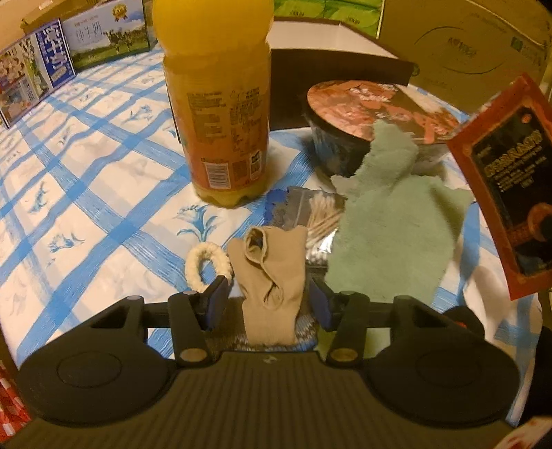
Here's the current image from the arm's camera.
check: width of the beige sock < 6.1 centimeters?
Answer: yep
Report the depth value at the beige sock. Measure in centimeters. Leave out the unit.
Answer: 17.2
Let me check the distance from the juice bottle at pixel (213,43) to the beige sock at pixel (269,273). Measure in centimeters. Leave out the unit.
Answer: 15.8
